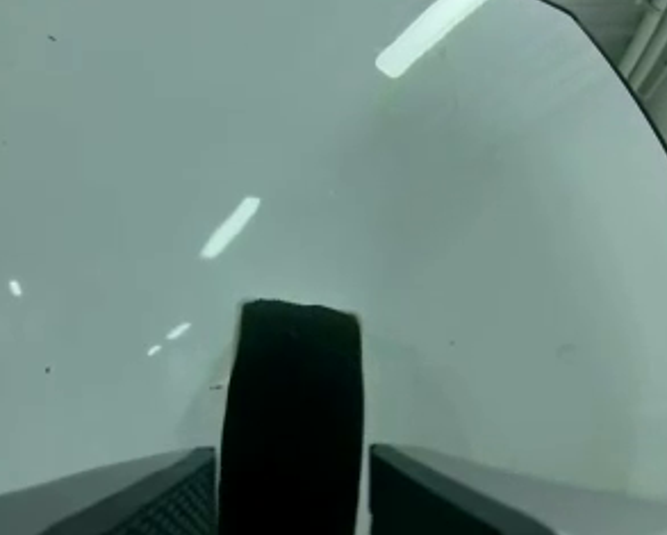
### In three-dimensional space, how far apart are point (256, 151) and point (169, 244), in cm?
6.9 cm.

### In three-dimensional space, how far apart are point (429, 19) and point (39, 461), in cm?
41.9 cm.

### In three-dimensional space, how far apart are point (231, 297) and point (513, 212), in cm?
18.7 cm.

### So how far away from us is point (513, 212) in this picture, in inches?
8.6 in.

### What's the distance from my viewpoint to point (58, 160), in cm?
14.4 cm.

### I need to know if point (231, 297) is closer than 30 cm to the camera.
Yes.

